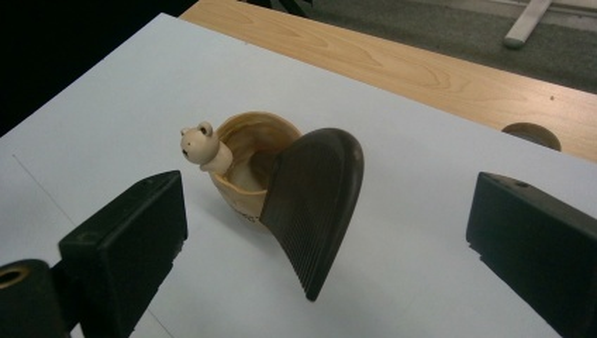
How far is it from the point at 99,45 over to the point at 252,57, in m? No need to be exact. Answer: Best guess: 0.82 meters.
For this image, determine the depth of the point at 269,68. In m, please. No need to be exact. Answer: Depth: 0.38 meters.
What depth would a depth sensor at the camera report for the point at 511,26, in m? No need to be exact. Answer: Roughly 1.28 meters.
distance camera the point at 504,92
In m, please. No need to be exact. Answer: It's 0.32 meters away.
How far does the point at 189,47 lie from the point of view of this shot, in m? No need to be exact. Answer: I'd estimate 0.44 meters.
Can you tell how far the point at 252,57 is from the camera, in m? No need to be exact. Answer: About 0.40 meters.
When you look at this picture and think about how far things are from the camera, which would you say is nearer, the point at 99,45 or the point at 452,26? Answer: The point at 99,45, by the look of it.
